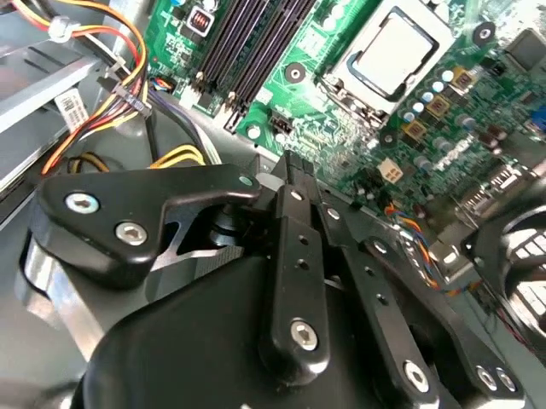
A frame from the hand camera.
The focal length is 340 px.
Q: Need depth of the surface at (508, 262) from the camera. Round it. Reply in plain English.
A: The z-distance from the camera to the surface at (508, 262) is 0.19 m.
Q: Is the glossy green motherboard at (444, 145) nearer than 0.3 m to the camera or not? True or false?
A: True.
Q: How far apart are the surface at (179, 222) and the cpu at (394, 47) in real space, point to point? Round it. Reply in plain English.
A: The actual distance between the surface at (179, 222) and the cpu at (394, 47) is close to 0.15 m.
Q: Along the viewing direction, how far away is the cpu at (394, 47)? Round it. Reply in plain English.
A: Along the camera's viewing axis, the cpu at (394, 47) is 0.18 m out.
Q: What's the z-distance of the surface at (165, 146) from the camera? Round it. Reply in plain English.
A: The range from the camera to the surface at (165, 146) is 0.23 m.
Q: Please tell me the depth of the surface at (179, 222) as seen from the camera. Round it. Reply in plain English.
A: From the viewpoint of this photo, the surface at (179, 222) is 0.10 m away.
